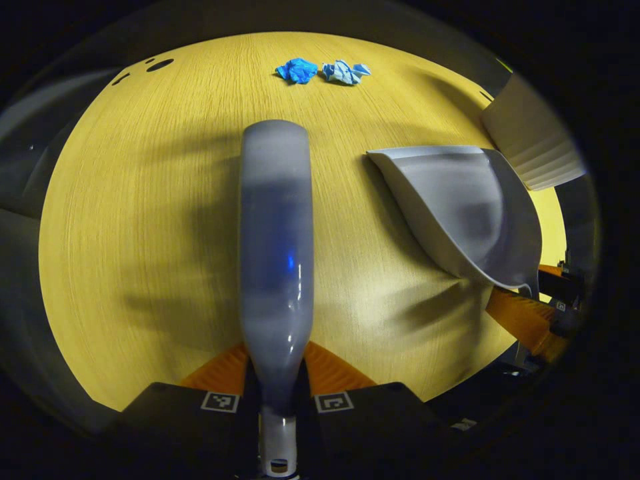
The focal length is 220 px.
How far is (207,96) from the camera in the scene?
0.518ft

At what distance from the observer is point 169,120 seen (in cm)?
14.4

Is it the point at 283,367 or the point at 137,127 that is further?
the point at 137,127

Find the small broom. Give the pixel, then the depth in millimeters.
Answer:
[276,240], 107 millimeters

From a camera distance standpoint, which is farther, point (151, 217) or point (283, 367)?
point (151, 217)

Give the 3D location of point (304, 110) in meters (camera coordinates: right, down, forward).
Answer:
(-0.008, -0.147, 0.177)

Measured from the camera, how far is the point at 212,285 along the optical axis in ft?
0.442

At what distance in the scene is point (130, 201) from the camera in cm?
12.6

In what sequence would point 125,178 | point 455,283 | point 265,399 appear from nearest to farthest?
point 265,399 → point 125,178 → point 455,283

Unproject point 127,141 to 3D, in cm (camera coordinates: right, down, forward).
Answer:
(-19.2, -12.4, 12.9)

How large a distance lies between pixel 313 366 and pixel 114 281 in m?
0.173

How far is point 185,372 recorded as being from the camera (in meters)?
0.116

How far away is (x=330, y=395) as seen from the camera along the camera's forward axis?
0.065 meters

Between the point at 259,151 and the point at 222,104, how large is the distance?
0.122 meters

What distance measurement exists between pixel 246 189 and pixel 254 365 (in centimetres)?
11.0

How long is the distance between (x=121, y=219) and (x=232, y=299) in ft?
0.417

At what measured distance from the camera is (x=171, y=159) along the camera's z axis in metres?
0.140

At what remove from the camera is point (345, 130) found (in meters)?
0.182
